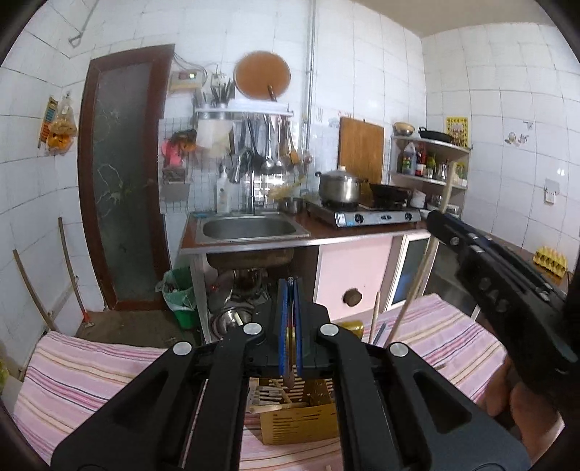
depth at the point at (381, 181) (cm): 177
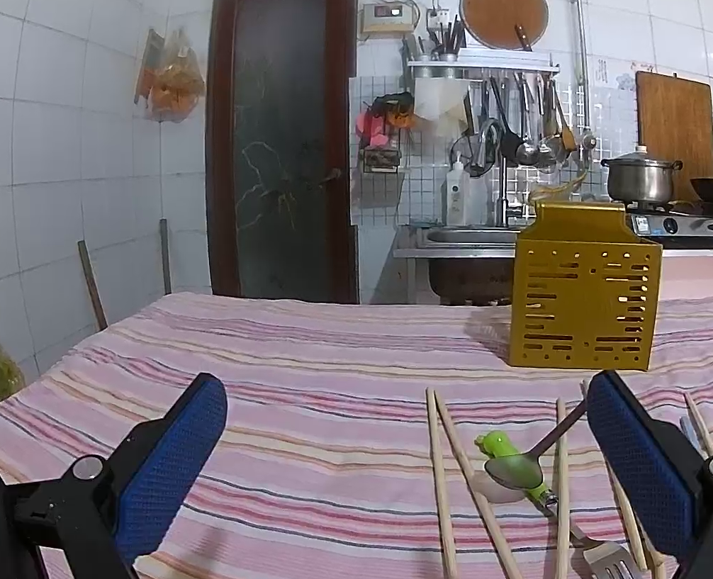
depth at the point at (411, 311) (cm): 59
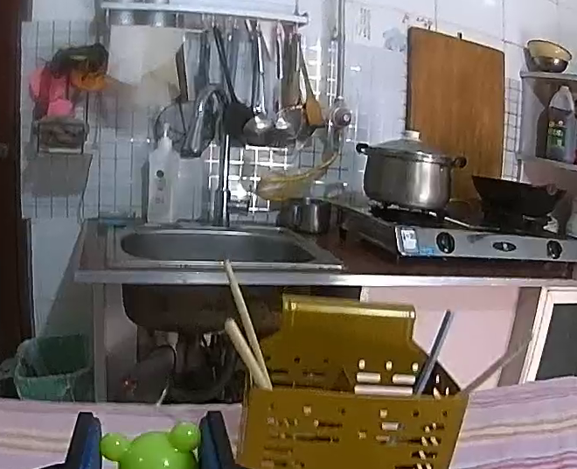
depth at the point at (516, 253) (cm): 141
